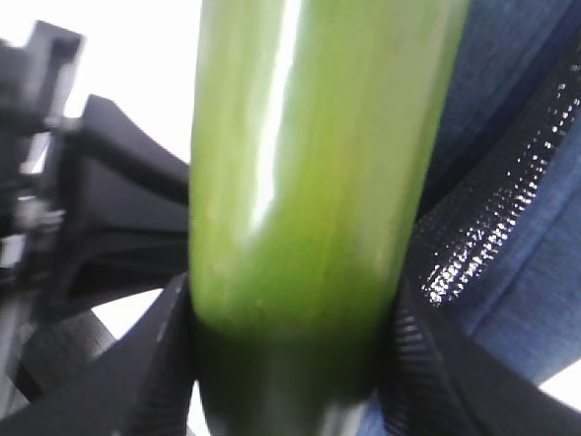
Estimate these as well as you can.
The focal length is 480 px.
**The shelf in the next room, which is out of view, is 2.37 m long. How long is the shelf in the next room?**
The shelf in the next room is 2.37 m long.

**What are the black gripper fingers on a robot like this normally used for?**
They are normally used for grasping and holding objects.

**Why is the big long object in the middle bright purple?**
It's green, not purple.

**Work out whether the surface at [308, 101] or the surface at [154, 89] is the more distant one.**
The surface at [154, 89].

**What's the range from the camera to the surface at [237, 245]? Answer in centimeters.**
Looks like 8.9 centimeters.

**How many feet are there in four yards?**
There are 12 feet in four yards.

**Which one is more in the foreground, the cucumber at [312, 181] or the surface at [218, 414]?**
The cucumber at [312, 181], by the look of it.

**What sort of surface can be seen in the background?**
The background shows a bright white surface with dark blue fabric-like material lying across it.

